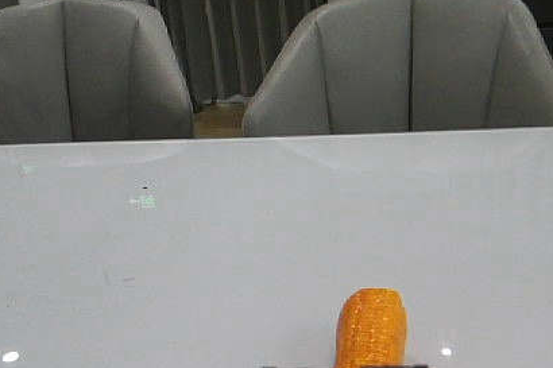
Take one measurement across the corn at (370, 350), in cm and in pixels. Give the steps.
Actual size ≈ 3.9 cm
Edge pixels: (336, 348), (403, 353)
Apparent size = sqrt((403 - 336)^2 + (353 - 348)^2) = 67 px
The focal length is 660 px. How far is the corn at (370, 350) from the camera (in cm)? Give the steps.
Distance from the camera = focal length * actual size / apparent size = 660 * 3.9 / 67 = 38.4 cm
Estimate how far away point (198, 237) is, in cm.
61.8
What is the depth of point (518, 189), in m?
0.684
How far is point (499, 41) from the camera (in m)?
0.945
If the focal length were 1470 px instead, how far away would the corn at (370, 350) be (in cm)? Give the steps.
Distance from the camera = focal length * actual size / apparent size = 1470 * 3.9 / 67 = 85.6 cm
